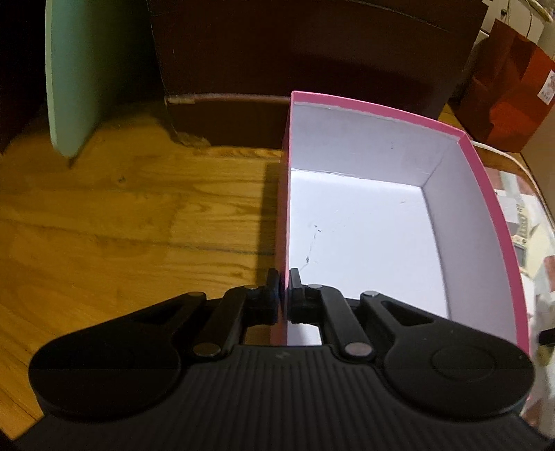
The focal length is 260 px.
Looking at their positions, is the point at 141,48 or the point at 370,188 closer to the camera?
the point at 370,188

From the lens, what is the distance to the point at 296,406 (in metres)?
0.04

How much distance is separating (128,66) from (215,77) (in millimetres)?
310

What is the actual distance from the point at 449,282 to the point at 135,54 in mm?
652

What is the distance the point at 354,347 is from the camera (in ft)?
0.20

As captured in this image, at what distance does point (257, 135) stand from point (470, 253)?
0.29 meters

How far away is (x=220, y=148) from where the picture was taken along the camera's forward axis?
336mm

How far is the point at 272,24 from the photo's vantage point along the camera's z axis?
0.647 ft

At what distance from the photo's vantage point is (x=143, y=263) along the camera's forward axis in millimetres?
250

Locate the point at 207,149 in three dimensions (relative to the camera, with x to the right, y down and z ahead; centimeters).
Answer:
(-9.8, -8.9, 33.4)

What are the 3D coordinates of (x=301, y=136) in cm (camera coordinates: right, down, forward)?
(2.2, -8.1, 25.8)

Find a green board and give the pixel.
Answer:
(72, 69)

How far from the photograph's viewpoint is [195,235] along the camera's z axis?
0.888ft

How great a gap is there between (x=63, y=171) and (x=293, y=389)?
451mm

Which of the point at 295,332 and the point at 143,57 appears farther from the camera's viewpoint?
the point at 143,57

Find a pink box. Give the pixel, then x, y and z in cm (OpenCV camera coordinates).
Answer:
(364, 138), at (8.8, -8.0, 25.4)

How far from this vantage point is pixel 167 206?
0.940 feet

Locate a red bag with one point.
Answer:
(513, 86)

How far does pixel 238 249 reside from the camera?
26.6 cm

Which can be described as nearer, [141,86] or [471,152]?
[471,152]
